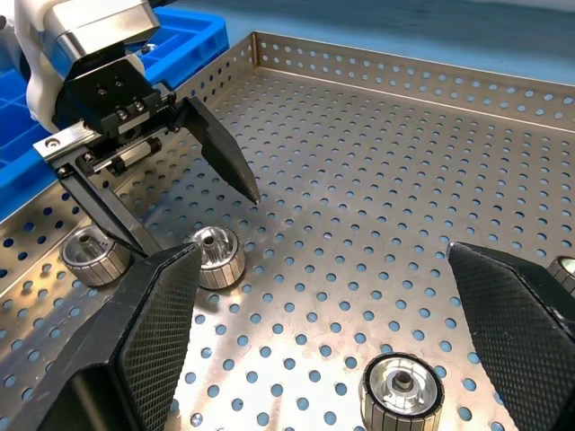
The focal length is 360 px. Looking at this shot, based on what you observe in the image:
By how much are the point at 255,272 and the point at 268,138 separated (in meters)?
0.139

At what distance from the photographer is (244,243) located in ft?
0.816

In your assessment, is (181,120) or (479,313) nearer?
(479,313)

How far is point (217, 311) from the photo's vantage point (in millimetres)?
217

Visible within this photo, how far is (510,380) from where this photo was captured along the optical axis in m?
0.073

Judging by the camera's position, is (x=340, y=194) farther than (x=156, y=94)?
Yes

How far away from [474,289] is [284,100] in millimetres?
310

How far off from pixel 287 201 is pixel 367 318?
10.5cm

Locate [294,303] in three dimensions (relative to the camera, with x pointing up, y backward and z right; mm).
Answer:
(-53, -219, 7)

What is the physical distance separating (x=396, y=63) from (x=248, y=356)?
305 mm

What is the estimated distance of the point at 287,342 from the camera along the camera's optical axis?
203 mm

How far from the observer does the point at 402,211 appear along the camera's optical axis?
0.260 meters

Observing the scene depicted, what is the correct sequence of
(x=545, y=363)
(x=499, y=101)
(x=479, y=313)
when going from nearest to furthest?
(x=545, y=363), (x=479, y=313), (x=499, y=101)

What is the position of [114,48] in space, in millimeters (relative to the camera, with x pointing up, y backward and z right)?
(73, -153, -73)

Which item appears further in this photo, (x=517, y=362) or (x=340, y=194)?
(x=340, y=194)

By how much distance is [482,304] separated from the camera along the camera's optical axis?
0.085 m

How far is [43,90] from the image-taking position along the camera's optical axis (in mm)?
169

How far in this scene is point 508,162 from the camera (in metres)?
0.288

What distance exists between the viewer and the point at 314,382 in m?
0.189

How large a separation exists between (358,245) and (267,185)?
0.088 m

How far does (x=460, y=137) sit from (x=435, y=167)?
50 mm

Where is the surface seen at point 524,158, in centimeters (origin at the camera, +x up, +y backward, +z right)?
(4.8, -29.0, 20.0)

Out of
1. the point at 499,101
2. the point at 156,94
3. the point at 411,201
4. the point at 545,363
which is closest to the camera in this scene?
the point at 545,363
